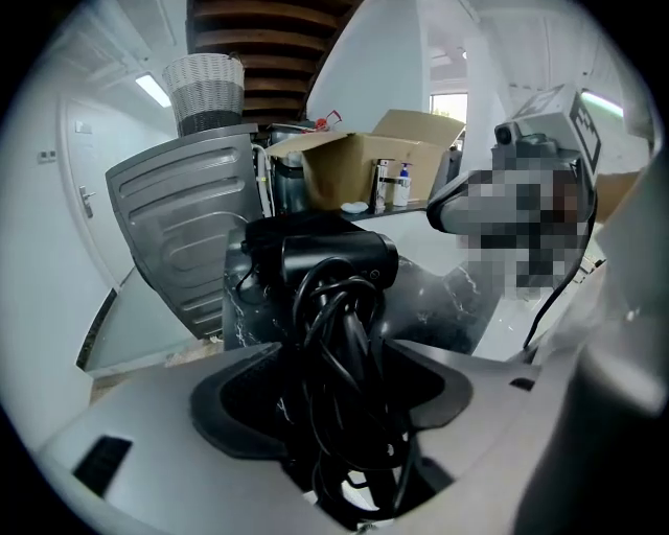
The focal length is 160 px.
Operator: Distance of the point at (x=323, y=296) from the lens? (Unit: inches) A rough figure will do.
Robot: 5in
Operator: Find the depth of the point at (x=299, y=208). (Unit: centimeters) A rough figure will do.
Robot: 143cm
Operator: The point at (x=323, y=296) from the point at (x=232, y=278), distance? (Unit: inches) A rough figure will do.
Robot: 7in
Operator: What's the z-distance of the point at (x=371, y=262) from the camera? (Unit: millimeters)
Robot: 154mm
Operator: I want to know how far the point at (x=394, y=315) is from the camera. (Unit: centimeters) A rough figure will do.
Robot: 17cm
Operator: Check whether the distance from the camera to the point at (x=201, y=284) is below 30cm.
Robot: no
